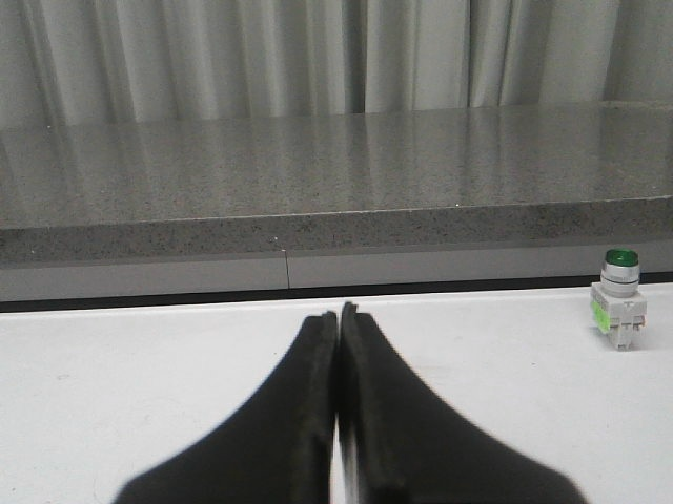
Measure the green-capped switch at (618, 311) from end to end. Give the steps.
Actual size ~ 8.4 cm
Edge pixels: (618, 248), (618, 349)
Size in pixels = 349 - 248 = 101 px
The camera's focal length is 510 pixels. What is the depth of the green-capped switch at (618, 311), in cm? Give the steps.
Depth = focal length * actual size / size in pixels = 510 * 8.4 / 101 = 42.4 cm
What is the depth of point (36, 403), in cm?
41.8
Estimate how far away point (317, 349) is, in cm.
10.2
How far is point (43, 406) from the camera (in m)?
0.413
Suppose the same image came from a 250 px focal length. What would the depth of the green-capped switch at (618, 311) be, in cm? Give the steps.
Depth = focal length * actual size / size in pixels = 250 * 8.4 / 101 = 20.8 cm
